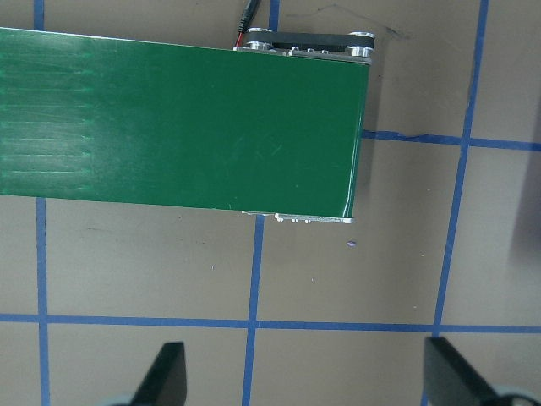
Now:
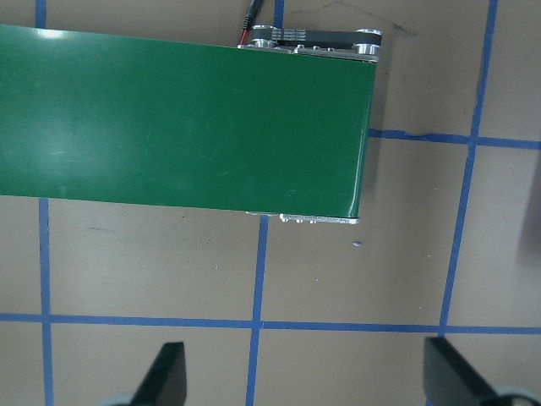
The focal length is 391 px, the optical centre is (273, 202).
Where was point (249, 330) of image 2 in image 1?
[245, 330]
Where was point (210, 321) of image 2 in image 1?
[207, 321]
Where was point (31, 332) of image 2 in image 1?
[28, 333]
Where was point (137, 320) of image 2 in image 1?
[133, 321]
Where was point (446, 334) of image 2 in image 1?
[441, 333]
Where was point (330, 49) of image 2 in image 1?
[324, 51]
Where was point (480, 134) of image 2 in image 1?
[472, 135]
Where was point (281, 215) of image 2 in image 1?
[276, 214]
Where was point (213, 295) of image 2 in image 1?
[209, 295]
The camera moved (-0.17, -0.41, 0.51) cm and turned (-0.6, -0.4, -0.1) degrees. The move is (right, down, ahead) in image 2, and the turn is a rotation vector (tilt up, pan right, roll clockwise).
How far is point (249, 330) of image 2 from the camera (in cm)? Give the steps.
In image 1: (245, 330)
Lens distortion: small
Corrected for the turn = (245, 330) rotated by (0.6, 0.4, 0.1) degrees = (248, 325)
Shift in y = 325 - 330 = -5 px, too small to triangulate
Depth by eye ≈ 47.5 cm
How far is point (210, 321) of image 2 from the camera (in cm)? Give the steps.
In image 1: (207, 321)
Lens distortion: small
Corrected for the turn = (207, 321) rotated by (0.6, 0.4, 0.1) degrees = (210, 316)
Shift in y = 316 - 321 = -5 px, too small to triangulate
Depth by eye ≈ 46.8 cm
